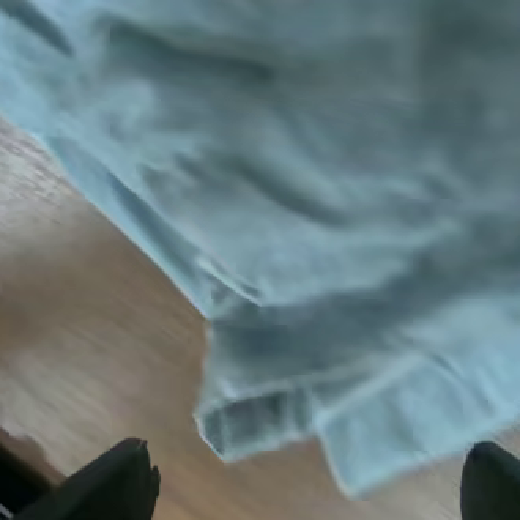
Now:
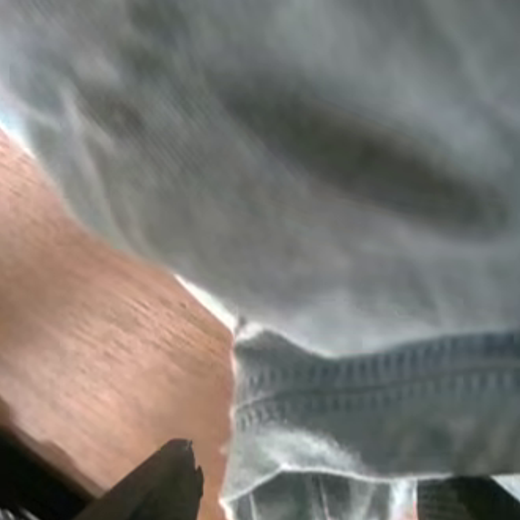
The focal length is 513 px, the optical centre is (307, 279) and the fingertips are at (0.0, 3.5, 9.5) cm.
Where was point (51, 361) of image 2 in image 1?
[46, 358]
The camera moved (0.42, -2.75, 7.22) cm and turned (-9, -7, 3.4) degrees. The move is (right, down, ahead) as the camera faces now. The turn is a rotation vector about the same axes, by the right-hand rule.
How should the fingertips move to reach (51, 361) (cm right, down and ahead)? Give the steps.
In image 1: (46, 358)
Lens distortion: small
Without the rotation = (46, 358) rotated by (9, 7, -3.4) degrees = (126, 287)
Parallax in x = 126 - 51 = 75 px
Pixels from centre = 126 - 307 = -181 px
Depth = (focal length * move right - pixels from centre * move ahead) / parallax = (513 * 0.42 - (-181) * 7.22) / 75 = (215.46 - (-1306.82)) / 75 = 1522.28 / 75 = 20.3 cm
Right of the camera = (x - centre x) * depth / focal length = (51 - 307) * 20.3 / 513 = -10.1 cm
Down from the camera = (y - centre y) * depth / focal length = (361 - 279) * 20.3 / 513 = 3.2 cm
Offset = (right, down, depth) - fingertips = (-10.1, 3.2, 20.3) - (0.0, 3.5, 9.5) = (-10.1, -0.3, 10.8) cm
Between the fingers? no
